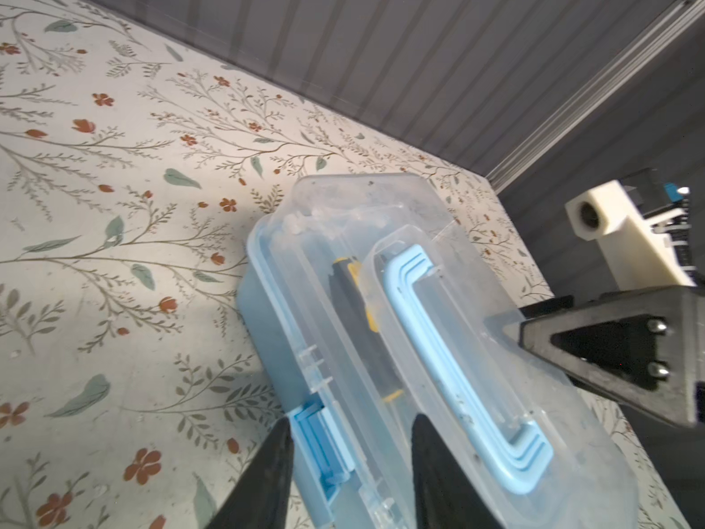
Query: How far does the hand need to go straight ahead to be even with the blue latch at [321, 438]?
Result: Estimated 4.0 centimeters.
Query: How far is the blue latch at [321, 438] displaced vertically from the end effector's aim, in the end effector frame?
Result: Estimate: 6.0 centimeters down.
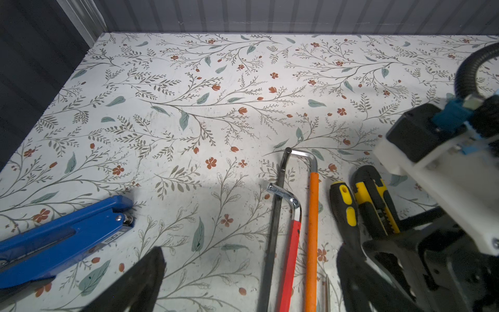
Query: How far does the hand need to go straight ahead to be even with the hex keys at [310, 216]?
Result: Estimated 9.6 centimeters.
